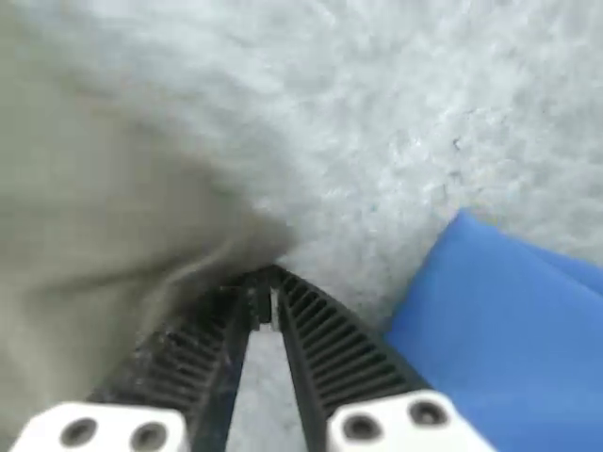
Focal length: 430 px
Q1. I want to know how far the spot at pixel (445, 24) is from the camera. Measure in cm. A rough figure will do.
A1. 10 centimeters

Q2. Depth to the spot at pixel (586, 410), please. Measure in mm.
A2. 120 millimeters

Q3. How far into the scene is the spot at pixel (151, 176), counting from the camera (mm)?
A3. 110 millimeters

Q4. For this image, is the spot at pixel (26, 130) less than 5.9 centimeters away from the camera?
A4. no

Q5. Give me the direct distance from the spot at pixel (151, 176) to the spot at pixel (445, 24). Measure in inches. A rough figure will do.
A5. 3 inches

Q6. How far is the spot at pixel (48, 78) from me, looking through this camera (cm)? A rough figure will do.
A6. 10 centimeters

